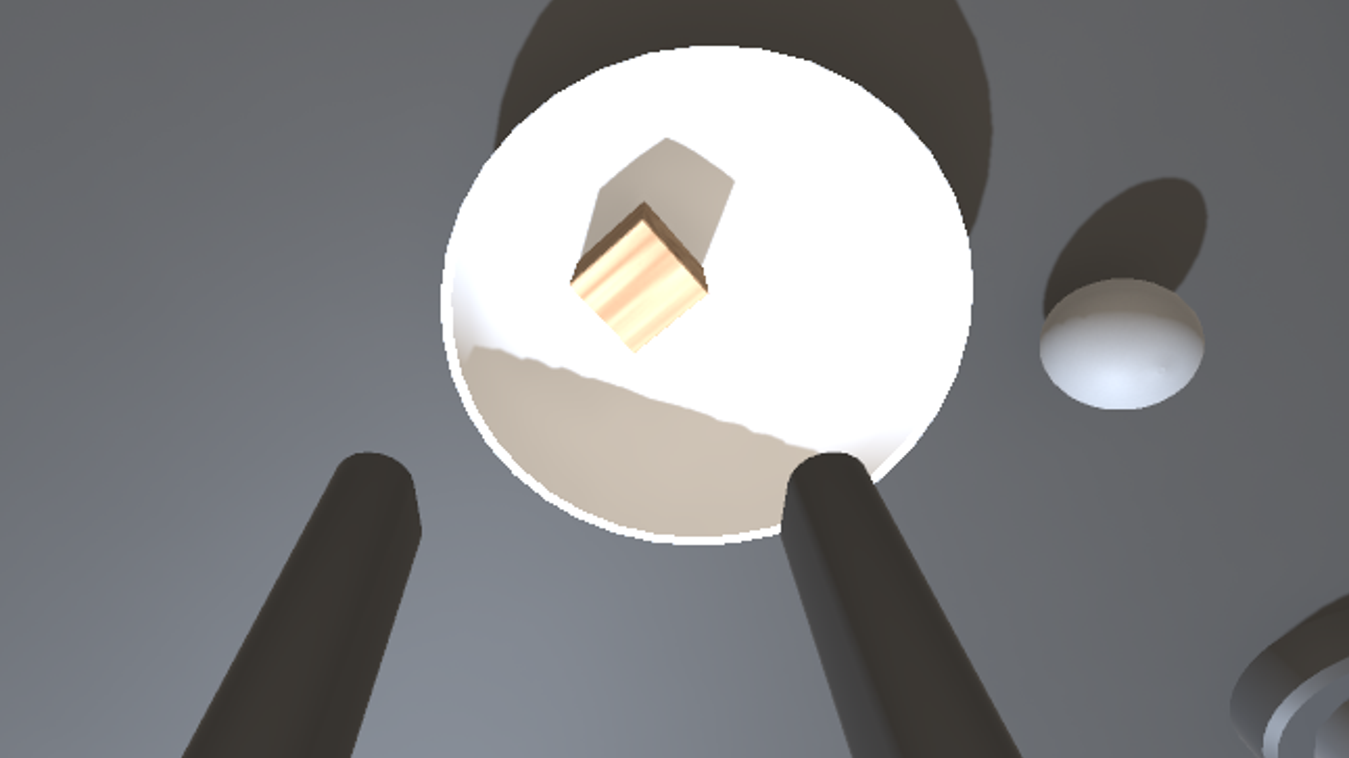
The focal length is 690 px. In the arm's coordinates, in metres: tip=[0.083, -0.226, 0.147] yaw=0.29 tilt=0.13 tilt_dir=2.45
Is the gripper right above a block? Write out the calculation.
Block: pixel (640, 278)
Spot straight below the gripper: (622, 315)
Offset right in the image ≈ 0.004 m
Offset up in the image ≈ 0.011 m
Image right, in the arm's axes = (cos(yaw), sin(yaw)) = (cos(0.29), sin(0.29)) = (0.958, 0.286)
Image up, in the arm's axes = (-sin(yaw), cos(yaw)) = (-0.286, 0.958)
Move = offset right × image right + offset up × image up = 0.004 × (0.958, 0.286) + 0.011 × (-0.286, 0.958) = (0.001, 0.012) m
Goal = tip + move = (0.083, -0.226) + (0.001, 0.012) = (0.084, -0.214) m
Length of the move = √(0.001² + 0.012²) = 0.012 m
Lined up (within 0.02 m)? 0.012 < 0.02, so yes
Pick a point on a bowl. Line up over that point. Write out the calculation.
Bowl: pixel (779, 324)
Spot straight below the gripper: (622, 315)
Offset right in the image ≈ 0.052 m
Offset up in the image ≈ -0.012 m
Image right, in the arm's axes = (cos(yaw), sin(yaw)) = (cos(0.29), sin(0.29)) = (0.958, 0.286)
Image up, in the arm's axes = (-sin(yaw), cos(yaw)) = (-0.286, 0.958)
Move = offset right × image right + offset up × image up = 0.052 × (0.958, 0.286) + (-0.012) × (-0.286, 0.958) = (0.053, 0.003) m
Goal = tip + move = (0.083, -0.226) + (0.053, 0.003) = (0.136, -0.223) m
Length of the move = √(0.053² + 0.003²) = 0.053 m
Already lined up (within 0.02 m)? 0.053 ≥ 0.02, so no
